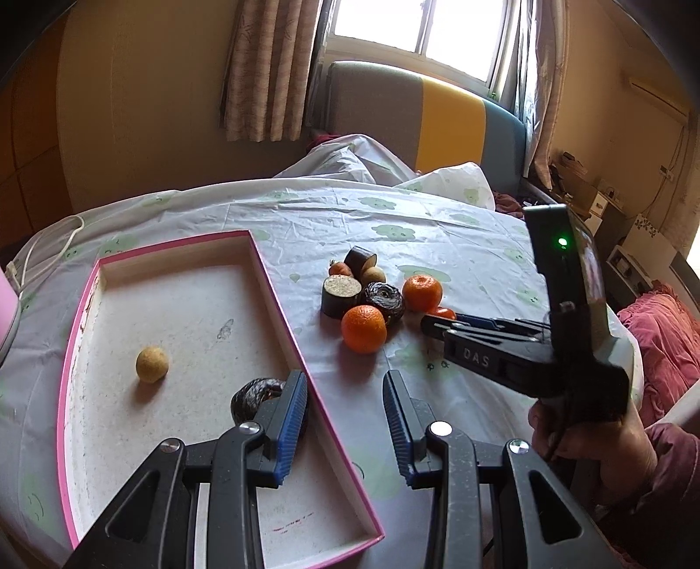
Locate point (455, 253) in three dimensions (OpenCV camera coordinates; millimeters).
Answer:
(164, -77, 369)

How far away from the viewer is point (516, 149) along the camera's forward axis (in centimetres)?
106.9

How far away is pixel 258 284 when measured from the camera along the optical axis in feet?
0.838

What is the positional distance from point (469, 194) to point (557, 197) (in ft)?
3.414

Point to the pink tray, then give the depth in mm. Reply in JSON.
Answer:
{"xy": [240, 306], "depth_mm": 232}

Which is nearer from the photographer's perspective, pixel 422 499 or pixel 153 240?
pixel 422 499

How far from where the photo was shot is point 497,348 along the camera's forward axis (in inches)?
4.98

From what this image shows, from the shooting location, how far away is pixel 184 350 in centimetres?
18.8

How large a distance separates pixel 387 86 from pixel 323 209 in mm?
864

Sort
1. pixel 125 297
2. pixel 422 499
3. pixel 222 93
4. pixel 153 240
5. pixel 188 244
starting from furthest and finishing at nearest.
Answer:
1. pixel 222 93
2. pixel 153 240
3. pixel 188 244
4. pixel 125 297
5. pixel 422 499

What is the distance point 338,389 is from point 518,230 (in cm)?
56.9

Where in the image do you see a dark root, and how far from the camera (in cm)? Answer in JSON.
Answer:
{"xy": [254, 396], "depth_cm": 14.5}

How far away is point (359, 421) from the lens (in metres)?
0.177

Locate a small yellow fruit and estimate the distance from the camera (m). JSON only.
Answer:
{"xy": [152, 364], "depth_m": 0.150}

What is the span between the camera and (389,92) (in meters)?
0.816

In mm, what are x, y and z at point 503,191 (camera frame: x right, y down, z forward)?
(881, -629, 1203)

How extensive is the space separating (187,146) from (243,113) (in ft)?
1.157

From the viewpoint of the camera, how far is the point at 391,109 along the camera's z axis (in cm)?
85.9

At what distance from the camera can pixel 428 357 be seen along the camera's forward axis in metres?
0.228

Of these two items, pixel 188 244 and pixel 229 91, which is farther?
pixel 229 91
